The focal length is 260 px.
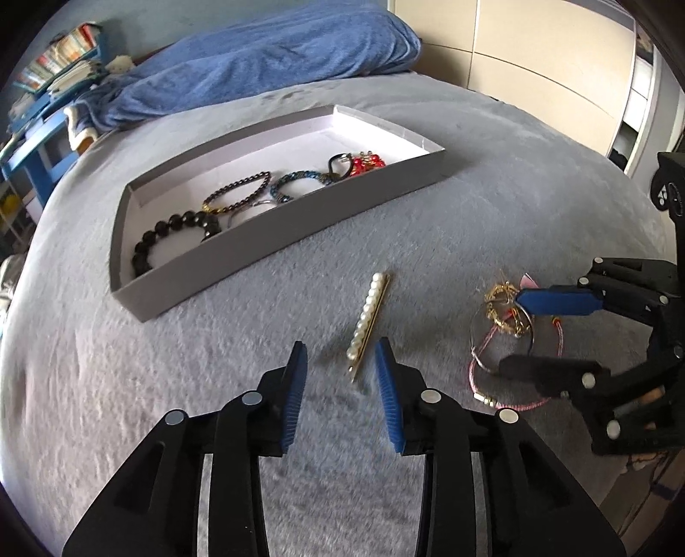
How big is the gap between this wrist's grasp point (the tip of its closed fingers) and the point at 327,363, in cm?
1.0

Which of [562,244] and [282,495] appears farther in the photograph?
[562,244]

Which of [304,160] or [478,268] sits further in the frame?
[304,160]

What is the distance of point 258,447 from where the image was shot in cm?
6.3

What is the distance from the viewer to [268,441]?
0.063 metres

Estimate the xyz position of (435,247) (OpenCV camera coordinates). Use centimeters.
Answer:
(6.6, -2.6, 18.0)

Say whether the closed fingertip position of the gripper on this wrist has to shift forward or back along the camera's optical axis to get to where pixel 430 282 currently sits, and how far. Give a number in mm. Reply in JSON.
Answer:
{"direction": "forward", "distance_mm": 30}

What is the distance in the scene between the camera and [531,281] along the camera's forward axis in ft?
0.486

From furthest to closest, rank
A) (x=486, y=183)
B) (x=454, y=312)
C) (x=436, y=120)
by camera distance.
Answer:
1. (x=436, y=120)
2. (x=486, y=183)
3. (x=454, y=312)

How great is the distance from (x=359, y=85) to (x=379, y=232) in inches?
26.42

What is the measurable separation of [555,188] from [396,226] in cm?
26.8

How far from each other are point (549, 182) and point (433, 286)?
290 millimetres

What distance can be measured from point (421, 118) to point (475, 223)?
307mm

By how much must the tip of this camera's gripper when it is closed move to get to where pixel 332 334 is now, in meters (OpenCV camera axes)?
(-0.006, -0.007, 0.010)

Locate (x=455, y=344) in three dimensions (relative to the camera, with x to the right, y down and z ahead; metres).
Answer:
(0.062, 0.034, 0.134)

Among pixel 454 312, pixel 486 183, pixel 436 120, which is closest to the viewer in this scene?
pixel 454 312

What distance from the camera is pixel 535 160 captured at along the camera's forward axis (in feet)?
1.001

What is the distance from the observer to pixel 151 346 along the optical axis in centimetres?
13.4

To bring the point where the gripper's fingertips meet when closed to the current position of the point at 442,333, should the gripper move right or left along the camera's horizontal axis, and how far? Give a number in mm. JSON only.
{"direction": "right", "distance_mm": 56}

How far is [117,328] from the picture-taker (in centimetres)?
14.0

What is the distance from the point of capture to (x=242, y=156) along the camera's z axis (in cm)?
28.0

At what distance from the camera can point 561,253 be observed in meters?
0.176

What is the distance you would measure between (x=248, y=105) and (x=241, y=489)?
0.657m

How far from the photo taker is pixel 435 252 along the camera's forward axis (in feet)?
0.581

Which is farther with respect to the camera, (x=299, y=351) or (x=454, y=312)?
(x=454, y=312)

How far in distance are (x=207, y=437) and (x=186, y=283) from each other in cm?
11.0

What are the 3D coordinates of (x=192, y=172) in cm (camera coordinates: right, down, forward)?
(-17.6, -13.0, 25.4)
